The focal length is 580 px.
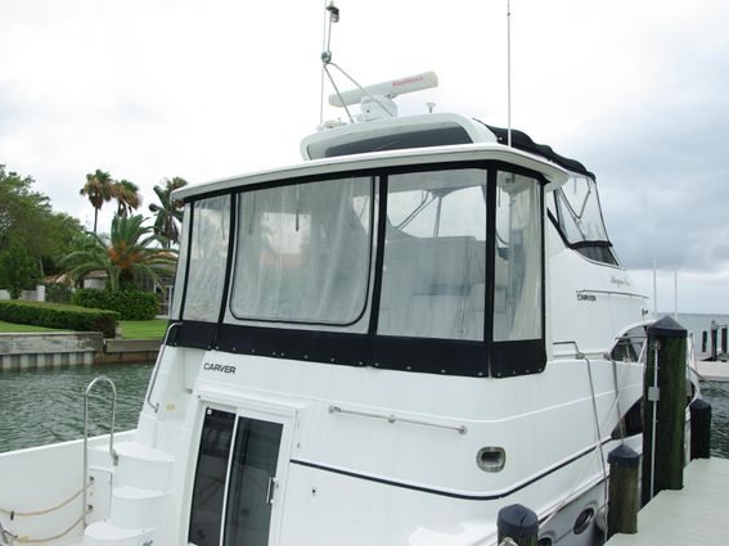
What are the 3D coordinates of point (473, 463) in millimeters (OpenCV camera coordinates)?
(591, 1029, 3143)

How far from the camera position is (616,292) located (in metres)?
5.41

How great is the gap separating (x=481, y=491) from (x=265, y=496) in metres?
1.36

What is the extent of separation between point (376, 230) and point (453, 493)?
1611 millimetres

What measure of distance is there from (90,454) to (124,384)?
15.6m

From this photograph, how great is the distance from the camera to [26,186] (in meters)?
41.6

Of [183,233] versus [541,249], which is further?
[183,233]

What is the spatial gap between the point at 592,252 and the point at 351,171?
2742 mm

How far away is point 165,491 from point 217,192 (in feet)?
7.22

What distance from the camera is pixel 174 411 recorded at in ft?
14.9

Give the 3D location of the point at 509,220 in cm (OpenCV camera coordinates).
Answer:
(89, -32, 354)

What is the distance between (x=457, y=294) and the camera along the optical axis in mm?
3430

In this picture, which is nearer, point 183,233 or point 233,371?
point 233,371

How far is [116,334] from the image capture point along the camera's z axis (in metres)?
25.6

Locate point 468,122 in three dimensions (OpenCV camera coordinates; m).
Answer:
(0.79, -1.15, 4.42)

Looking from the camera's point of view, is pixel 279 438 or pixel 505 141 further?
pixel 505 141

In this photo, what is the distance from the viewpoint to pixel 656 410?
535 centimetres

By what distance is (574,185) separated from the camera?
18.7ft

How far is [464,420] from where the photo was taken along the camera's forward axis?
10.4 feet

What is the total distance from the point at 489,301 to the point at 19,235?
1725 inches

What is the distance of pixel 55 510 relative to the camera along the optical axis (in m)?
4.77
